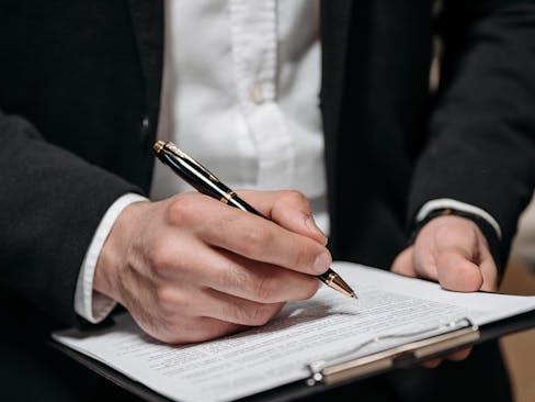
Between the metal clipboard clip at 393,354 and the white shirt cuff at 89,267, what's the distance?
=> 0.191 m
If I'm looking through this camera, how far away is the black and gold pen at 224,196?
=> 0.895 m
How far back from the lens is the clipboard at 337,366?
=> 0.819 m
